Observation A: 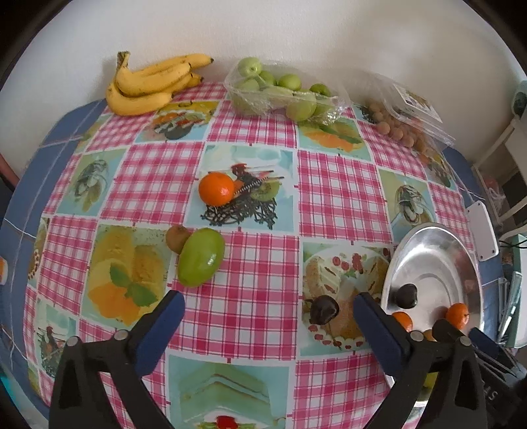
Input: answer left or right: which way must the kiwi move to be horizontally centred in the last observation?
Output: right
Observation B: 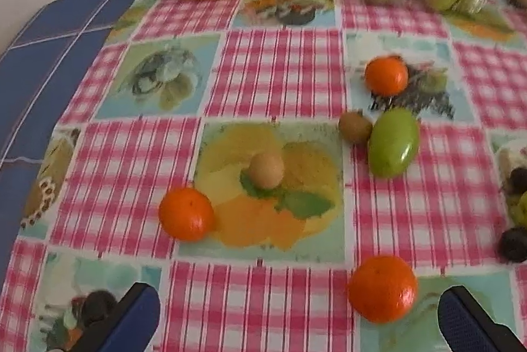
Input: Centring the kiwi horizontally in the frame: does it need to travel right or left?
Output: left
